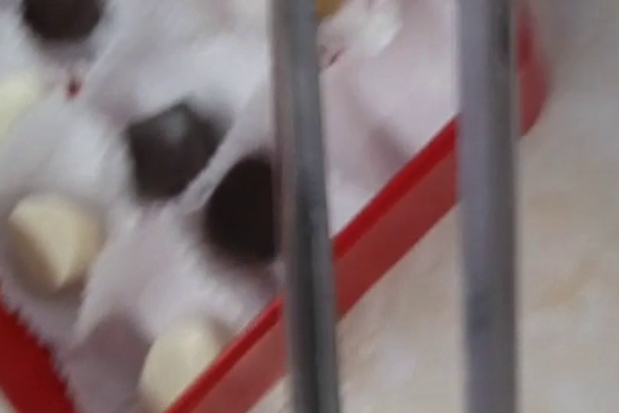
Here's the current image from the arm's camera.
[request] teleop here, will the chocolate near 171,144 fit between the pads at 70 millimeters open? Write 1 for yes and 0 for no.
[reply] 1
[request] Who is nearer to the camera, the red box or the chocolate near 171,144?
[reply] The red box.
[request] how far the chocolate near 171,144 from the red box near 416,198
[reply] 87 millimeters.
